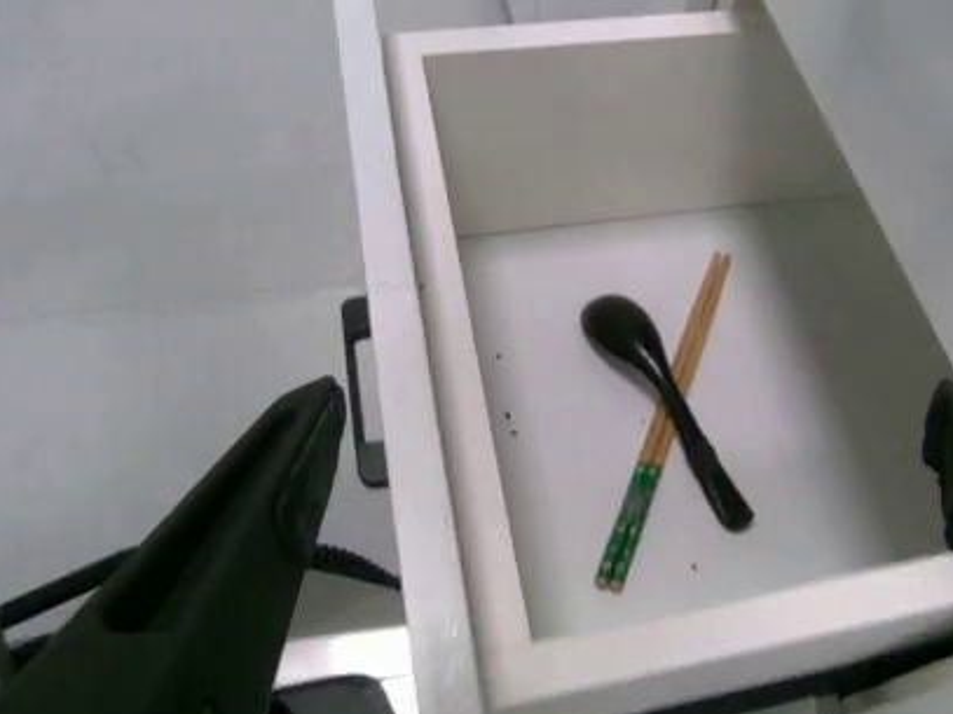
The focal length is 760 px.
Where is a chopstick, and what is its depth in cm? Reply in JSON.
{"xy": [624, 539], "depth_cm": 39.6}
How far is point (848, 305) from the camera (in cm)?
47.3
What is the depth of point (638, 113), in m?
0.42
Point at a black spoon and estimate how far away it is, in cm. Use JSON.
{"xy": [619, 326], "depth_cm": 43.9}
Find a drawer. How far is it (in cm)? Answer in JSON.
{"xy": [614, 148], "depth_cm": 44.1}
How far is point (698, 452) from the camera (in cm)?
40.9
